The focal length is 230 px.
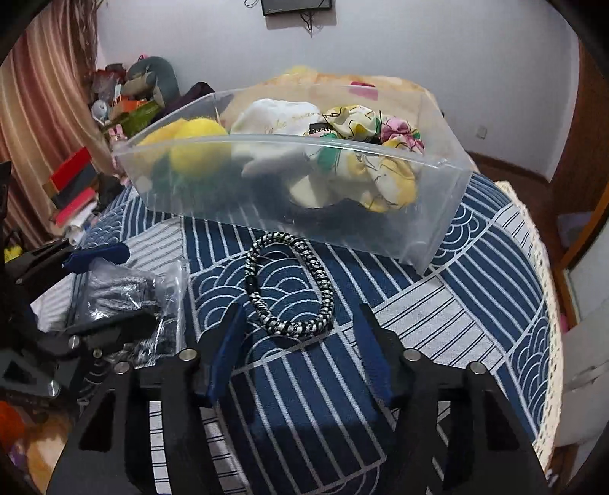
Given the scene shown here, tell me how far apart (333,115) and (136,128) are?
159.8 centimetres

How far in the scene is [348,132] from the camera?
0.112 meters

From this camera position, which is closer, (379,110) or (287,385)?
(287,385)

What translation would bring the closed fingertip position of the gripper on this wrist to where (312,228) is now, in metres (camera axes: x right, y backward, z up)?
(0.007, -0.004, 0.051)

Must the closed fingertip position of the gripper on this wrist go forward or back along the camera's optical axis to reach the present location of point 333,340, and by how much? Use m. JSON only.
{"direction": "back", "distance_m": 0.022}

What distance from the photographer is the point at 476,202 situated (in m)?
0.149

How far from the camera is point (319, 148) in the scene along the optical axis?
0.283ft

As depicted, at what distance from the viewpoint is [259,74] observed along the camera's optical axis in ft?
3.816

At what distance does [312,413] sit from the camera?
0.086m

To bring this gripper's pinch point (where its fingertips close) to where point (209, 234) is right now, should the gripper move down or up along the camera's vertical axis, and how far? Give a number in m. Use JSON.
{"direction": "up", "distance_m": 0.050}

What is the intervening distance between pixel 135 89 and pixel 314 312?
1.919 metres

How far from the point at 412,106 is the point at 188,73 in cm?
173.4

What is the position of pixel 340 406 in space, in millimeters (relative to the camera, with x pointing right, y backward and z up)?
(19, -87, -67)

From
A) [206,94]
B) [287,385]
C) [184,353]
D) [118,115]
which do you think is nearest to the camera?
[184,353]

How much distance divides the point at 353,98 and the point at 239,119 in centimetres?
11.3

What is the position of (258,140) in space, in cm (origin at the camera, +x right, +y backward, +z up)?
(-1.7, -9.1, 4.8)

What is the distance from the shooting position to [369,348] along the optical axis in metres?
0.088

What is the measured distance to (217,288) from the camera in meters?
0.133

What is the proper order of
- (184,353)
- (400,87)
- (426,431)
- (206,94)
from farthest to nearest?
(206,94)
(400,87)
(184,353)
(426,431)

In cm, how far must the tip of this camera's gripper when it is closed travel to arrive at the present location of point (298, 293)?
1.6

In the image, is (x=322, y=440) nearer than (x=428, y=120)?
Yes

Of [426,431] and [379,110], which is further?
[379,110]

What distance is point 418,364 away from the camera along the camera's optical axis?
6.7cm

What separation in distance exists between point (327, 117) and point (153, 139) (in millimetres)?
146

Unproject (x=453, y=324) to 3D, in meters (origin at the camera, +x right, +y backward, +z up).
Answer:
(0.083, -0.102, -0.038)

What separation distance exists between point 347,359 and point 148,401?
88 millimetres

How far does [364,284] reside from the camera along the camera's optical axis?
12.4cm
